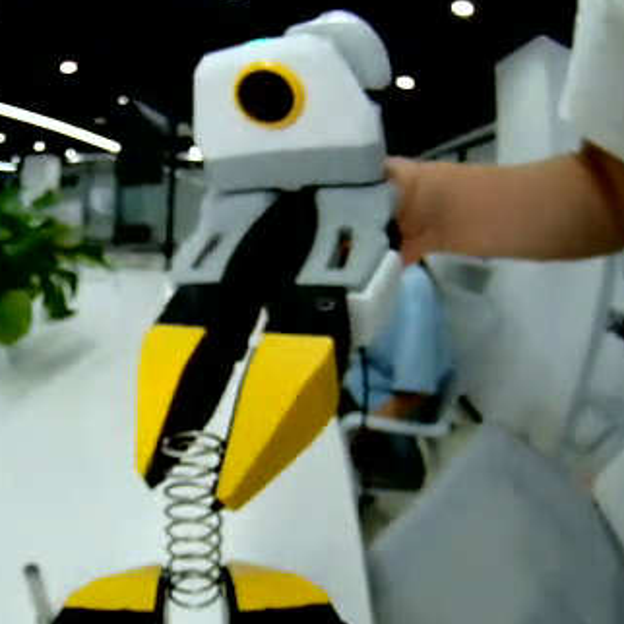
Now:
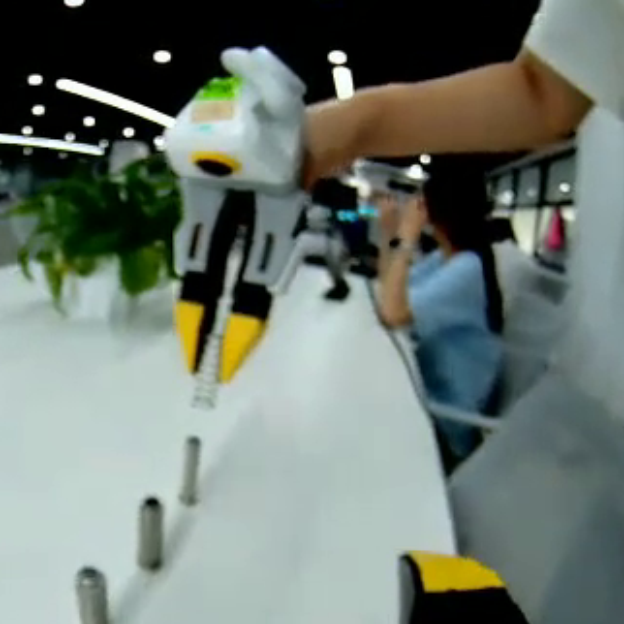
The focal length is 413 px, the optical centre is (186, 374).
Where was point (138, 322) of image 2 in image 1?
[21, 370]
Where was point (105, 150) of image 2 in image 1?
[17, 166]
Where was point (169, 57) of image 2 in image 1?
[75, 67]
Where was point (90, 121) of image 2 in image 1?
[0, 137]
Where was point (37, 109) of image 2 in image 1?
out of view
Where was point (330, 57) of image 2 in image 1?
hidden
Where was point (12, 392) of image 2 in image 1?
out of view
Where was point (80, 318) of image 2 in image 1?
out of view
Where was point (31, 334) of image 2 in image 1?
out of view
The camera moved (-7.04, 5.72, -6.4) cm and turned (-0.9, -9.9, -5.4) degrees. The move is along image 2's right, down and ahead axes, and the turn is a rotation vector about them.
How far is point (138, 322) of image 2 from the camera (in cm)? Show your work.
Match in image 1: (21, 370)
Lens distortion: too large to triangulate
Depth by eye ≈ 74.4 cm
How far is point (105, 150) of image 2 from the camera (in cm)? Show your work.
Match in image 1: (17, 166)
Lens distortion: too large to triangulate
Depth by eye ≈ 561.7 cm
